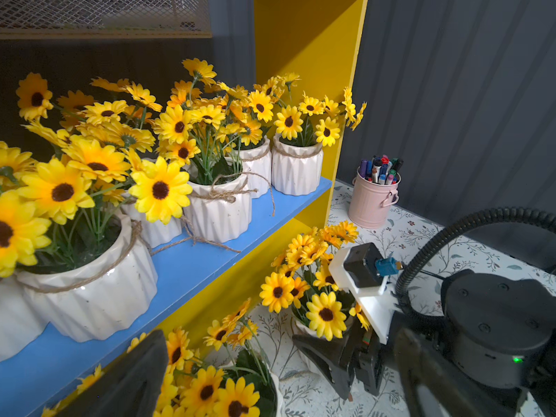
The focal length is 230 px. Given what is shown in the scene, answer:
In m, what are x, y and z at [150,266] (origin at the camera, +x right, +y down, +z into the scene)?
(-0.131, 0.056, 0.241)

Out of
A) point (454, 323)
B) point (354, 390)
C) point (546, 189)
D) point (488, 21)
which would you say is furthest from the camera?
point (546, 189)

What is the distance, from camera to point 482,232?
1.903 ft

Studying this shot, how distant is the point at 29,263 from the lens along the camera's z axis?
116mm

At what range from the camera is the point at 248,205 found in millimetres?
314

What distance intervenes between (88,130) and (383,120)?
2.086 feet

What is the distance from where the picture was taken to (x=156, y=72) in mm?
447

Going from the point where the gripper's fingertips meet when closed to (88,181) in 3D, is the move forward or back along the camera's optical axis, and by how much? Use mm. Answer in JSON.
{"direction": "forward", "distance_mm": 51}

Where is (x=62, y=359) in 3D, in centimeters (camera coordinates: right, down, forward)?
(-18.7, 12.3, 20.4)

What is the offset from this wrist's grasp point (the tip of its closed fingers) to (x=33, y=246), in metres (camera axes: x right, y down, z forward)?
(-0.120, -0.033, 0.019)

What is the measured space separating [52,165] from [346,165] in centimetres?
72.2

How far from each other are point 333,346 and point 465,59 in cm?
58.0

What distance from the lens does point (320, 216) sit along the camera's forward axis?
50.1 cm

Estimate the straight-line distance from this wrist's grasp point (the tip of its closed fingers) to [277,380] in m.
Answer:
0.197

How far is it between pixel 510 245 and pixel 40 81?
857 millimetres

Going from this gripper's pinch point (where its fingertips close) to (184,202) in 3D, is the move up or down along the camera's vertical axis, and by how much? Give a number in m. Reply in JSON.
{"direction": "up", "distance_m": 0.055}

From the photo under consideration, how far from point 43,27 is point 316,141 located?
34.1 cm

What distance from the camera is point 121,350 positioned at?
0.217m

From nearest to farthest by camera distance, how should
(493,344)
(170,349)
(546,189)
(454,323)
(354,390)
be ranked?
(493,344) → (454,323) → (170,349) → (354,390) → (546,189)

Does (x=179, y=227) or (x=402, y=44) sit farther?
(x=402, y=44)

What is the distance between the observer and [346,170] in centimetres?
76.8

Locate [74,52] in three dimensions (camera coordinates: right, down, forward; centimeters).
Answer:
(-30.8, -22.1, 35.6)

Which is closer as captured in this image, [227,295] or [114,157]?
[114,157]

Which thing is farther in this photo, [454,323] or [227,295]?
[227,295]

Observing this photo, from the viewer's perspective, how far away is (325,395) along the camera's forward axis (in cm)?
30.8

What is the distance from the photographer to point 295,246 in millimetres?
290

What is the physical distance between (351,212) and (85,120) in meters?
0.517
